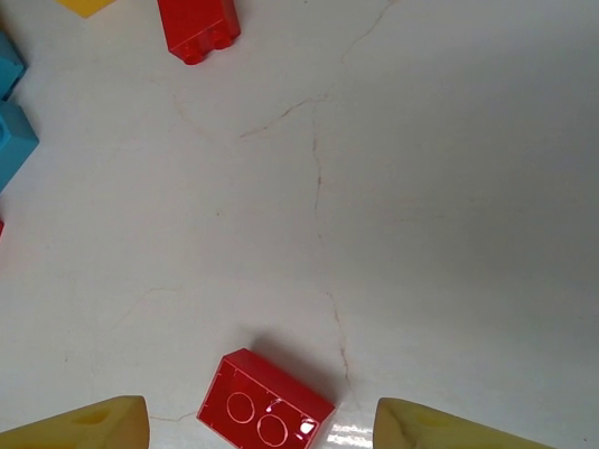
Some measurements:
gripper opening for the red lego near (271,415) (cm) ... 5
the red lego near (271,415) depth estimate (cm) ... 17
